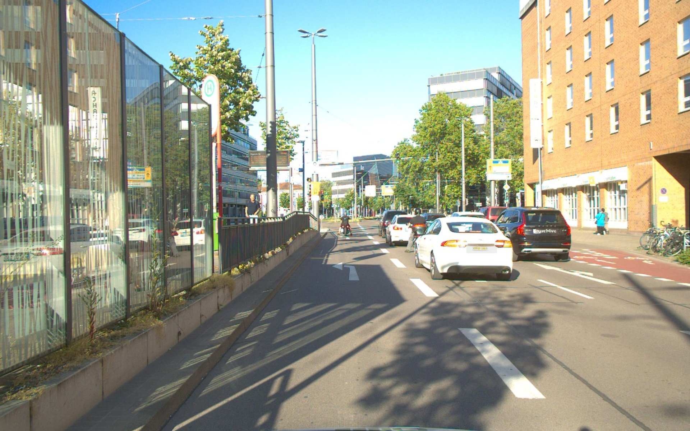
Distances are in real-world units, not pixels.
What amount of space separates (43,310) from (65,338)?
33 centimetres

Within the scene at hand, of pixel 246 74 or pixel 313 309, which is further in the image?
pixel 246 74

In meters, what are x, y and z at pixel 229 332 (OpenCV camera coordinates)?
(-1.45, 1.36, 6.92)

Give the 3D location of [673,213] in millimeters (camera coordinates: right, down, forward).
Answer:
(18283, 56, 32852)

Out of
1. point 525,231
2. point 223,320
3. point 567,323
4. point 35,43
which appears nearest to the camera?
point 35,43

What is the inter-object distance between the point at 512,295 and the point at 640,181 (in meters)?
27.2

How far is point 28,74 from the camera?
386cm

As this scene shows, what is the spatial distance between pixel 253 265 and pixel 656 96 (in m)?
28.8

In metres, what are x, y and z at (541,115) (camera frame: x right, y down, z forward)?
(16.70, -8.02, 50.69)

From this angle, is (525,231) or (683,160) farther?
(683,160)

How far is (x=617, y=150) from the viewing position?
37.1m

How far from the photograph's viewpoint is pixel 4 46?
3.58 meters

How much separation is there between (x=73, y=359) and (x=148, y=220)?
8.25ft

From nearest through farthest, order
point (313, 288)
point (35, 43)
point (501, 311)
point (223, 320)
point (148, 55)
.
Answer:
point (35, 43) → point (148, 55) → point (223, 320) → point (501, 311) → point (313, 288)

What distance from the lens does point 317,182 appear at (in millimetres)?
40147

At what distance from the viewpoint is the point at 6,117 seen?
138 inches

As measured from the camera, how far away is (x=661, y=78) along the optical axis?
104 feet

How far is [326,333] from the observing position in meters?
7.49

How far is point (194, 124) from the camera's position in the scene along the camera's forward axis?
26.5ft

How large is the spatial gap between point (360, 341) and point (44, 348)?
371 centimetres

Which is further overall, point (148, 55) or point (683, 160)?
point (683, 160)

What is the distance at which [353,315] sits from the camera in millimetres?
8884

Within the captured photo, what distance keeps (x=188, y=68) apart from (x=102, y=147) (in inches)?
400
